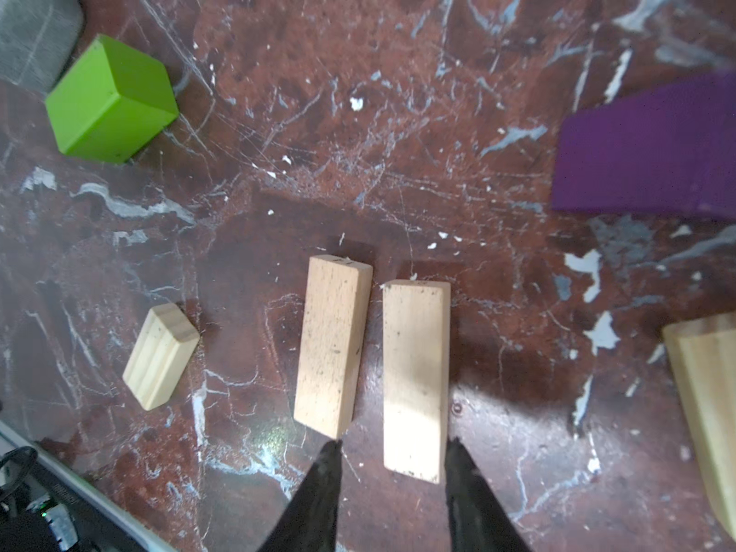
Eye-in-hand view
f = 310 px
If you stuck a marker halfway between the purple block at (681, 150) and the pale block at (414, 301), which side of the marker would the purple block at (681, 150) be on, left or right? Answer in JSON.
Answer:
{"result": "right"}
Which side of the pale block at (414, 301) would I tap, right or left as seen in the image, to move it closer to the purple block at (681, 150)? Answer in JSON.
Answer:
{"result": "left"}
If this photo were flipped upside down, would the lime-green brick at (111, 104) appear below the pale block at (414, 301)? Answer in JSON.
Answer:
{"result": "yes"}
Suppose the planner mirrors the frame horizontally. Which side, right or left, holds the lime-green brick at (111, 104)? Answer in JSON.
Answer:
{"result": "right"}
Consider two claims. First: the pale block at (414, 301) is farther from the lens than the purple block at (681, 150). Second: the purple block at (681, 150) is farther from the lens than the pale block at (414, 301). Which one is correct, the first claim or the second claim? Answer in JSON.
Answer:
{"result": "the first claim"}
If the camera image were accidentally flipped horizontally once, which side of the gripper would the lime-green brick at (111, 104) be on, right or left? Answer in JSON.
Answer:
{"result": "right"}
